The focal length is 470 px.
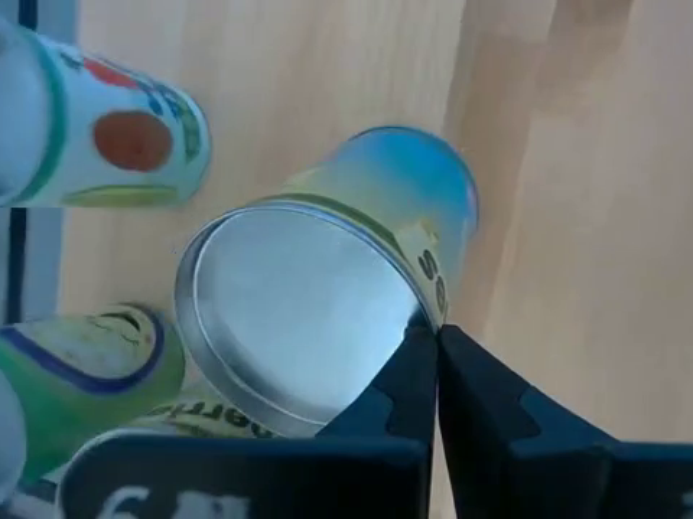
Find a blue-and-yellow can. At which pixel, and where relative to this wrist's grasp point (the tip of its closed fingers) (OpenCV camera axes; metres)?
(306, 312), offset (-0.030, -0.007, 0.013)

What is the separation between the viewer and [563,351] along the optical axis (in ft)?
1.07

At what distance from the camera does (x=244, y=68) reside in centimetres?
22.5

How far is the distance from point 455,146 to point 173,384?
24.2 cm

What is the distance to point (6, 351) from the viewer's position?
18.4 centimetres

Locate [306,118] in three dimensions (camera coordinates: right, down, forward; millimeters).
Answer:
(-18, -64, 217)

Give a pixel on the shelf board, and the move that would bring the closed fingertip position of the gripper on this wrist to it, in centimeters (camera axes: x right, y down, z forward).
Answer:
(644, 172), offset (18.2, -8.0, 19.2)

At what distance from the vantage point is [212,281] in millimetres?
122

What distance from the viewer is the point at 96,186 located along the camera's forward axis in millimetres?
186

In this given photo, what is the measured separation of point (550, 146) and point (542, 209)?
4.5 centimetres

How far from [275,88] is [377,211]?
5.44 inches

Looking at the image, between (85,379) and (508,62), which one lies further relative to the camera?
(508,62)

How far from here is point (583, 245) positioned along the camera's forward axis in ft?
1.03

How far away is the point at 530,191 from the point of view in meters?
0.32

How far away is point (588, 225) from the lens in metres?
0.31

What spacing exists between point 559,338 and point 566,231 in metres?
0.08

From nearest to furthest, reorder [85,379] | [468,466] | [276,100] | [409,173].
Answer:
[468,466]
[409,173]
[85,379]
[276,100]

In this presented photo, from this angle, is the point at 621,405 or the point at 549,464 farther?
the point at 621,405

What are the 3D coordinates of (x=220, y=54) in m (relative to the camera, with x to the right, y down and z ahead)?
(-0.059, -0.098, 0.228)
